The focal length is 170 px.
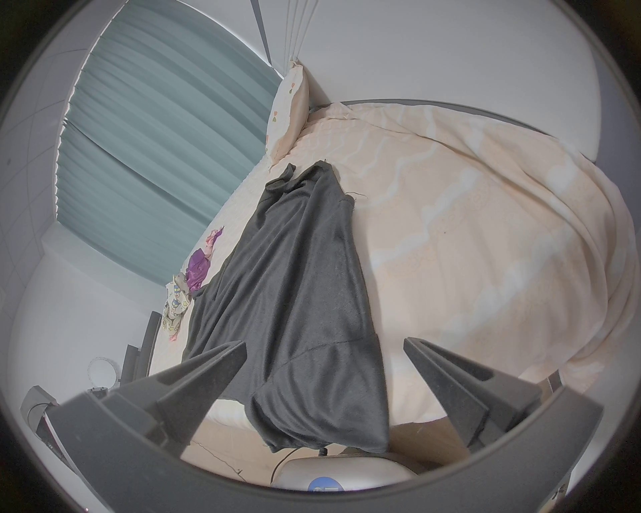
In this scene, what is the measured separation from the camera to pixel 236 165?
143.6cm

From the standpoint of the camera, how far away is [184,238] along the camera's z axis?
5.919ft

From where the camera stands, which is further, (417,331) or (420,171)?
(420,171)

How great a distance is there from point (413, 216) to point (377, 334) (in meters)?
0.10

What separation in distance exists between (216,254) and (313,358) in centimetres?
62.1

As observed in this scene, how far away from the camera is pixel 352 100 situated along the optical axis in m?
0.37

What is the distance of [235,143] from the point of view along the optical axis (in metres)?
1.29

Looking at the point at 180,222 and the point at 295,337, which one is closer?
the point at 295,337

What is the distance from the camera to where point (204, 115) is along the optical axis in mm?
1042

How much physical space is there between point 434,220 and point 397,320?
0.08 metres

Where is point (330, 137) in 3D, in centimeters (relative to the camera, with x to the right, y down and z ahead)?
(2.9, -31.2, 39.9)

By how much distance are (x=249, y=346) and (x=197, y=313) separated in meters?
0.32

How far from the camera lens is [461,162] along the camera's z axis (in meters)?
0.12

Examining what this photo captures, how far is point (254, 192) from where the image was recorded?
2.120ft

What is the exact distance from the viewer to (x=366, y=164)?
0.771 feet

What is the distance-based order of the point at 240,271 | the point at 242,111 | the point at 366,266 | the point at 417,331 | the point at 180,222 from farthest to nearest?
1. the point at 180,222
2. the point at 242,111
3. the point at 240,271
4. the point at 366,266
5. the point at 417,331

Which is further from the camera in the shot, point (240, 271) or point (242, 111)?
point (242, 111)

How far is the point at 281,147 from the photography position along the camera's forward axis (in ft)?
1.95

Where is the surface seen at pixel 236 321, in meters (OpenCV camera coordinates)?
(-0.137, 0.106, 0.257)

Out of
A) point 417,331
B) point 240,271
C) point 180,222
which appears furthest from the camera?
point 180,222

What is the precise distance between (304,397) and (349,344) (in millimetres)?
65

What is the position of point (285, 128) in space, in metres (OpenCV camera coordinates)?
(-0.125, -0.471, 0.541)

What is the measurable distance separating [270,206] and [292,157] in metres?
0.26
